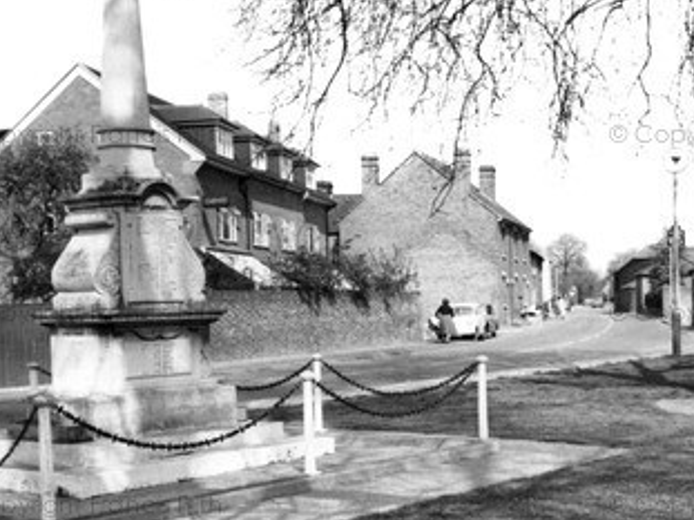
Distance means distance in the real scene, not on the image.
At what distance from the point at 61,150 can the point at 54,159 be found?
1.44 ft

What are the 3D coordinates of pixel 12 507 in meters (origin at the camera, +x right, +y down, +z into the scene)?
(-2.81, 2.10, 8.85)

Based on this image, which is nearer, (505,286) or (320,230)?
(320,230)

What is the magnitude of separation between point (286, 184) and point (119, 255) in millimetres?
39102

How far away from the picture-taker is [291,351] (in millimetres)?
37662

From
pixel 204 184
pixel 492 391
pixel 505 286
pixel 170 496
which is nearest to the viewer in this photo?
pixel 170 496

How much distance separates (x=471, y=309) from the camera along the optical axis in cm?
4933

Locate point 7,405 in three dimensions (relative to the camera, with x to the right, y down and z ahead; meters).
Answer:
(-6.68, 2.89, 20.90)

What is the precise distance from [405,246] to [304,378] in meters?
55.0

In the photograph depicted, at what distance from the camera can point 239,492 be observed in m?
9.10

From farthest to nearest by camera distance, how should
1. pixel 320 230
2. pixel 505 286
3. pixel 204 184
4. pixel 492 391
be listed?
pixel 505 286
pixel 320 230
pixel 204 184
pixel 492 391

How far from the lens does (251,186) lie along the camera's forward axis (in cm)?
4576

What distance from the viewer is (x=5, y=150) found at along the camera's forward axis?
1268 inches

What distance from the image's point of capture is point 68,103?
135 feet

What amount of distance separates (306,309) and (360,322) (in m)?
4.82

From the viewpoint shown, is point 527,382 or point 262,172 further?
point 262,172

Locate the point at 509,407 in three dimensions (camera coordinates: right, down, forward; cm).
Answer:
(264, 239, 1630)

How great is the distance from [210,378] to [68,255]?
6.30 feet

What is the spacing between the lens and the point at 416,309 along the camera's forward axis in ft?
162

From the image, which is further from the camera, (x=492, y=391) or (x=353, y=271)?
(x=353, y=271)

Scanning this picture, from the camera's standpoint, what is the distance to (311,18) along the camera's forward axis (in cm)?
1335

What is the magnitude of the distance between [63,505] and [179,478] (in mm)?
1210

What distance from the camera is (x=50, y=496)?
7.99 meters
